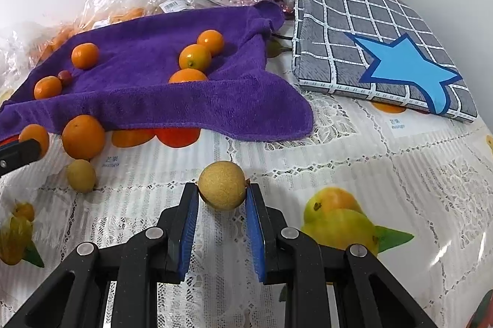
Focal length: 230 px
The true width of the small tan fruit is 1.0 inches.
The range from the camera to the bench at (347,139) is 6.2 inches.
